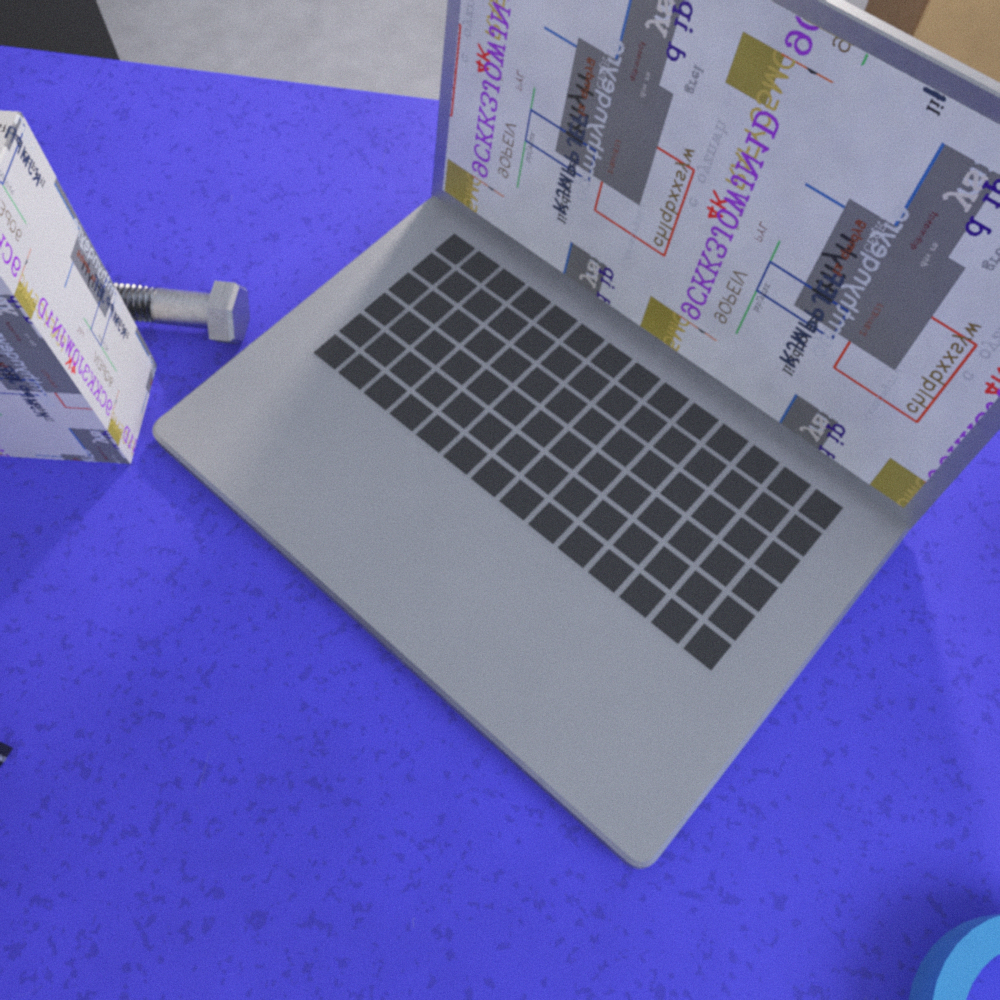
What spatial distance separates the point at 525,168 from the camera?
0.508 metres

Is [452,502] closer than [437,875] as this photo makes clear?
No

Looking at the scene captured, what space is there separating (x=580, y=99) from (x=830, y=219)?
133mm

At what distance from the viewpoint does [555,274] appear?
542mm

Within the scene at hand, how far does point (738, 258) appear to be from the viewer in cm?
45.1

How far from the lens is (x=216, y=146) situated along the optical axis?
1.982 ft

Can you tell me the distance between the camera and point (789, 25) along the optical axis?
1.217 ft

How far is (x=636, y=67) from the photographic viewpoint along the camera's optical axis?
1.402ft

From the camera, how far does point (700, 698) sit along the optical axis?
1.442 feet

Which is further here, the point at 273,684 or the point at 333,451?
the point at 333,451

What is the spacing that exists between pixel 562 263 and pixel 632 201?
0.068m

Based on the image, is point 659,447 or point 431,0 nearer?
point 659,447

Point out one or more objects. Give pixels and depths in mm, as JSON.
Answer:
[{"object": "laptop", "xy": [634, 378], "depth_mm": 515}]

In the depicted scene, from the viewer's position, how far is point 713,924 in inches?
16.09

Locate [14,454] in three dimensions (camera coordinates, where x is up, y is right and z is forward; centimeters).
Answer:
(2.3, -25.1, 50.2)

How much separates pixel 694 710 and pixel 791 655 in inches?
2.12

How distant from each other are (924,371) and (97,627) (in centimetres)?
39.6

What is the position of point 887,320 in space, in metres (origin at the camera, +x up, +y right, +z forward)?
(0.077, 0.167, 0.418)
